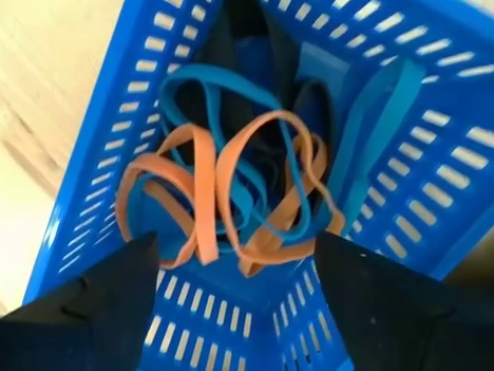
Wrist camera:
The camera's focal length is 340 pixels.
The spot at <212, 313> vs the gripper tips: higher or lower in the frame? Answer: lower
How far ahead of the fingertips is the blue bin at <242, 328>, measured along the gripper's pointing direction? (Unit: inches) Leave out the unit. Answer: 1.5
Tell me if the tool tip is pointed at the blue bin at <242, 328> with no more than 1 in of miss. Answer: no
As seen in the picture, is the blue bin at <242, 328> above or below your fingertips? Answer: below
